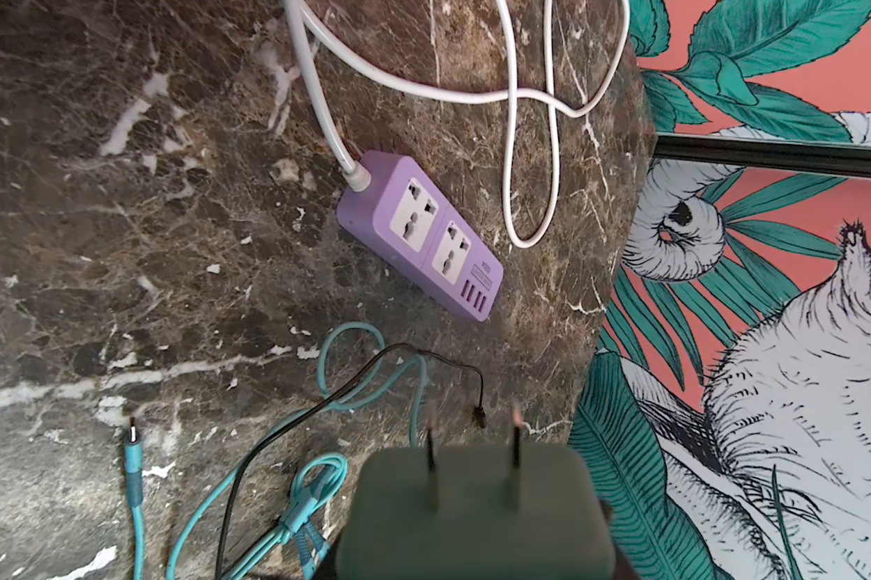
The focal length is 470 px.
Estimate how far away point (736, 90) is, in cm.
69.5
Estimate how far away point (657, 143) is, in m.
0.872
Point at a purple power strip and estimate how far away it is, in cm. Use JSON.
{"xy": [399, 214], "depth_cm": 27.9}
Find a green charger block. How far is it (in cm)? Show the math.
Location: (474, 551)
Edge pixels: (338, 576), (612, 576)
Span in the image = 612 − 338 = 274 px
Physical span ≈ 3.9 cm
Distance from the camera = focal length × physical span ÷ span in the image = 470 × 3.9 ÷ 274 = 6.7 cm
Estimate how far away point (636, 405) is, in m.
0.782
